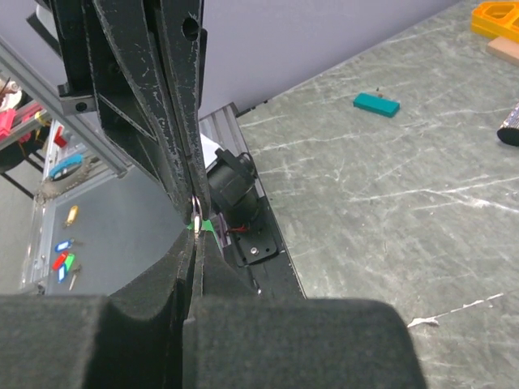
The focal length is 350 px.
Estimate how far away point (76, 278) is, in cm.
72.1
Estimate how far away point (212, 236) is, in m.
0.133
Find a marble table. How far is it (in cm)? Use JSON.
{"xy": [428, 187], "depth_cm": 50.9}
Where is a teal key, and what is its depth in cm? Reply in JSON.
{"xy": [376, 104], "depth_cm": 61.6}
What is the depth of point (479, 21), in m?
0.600
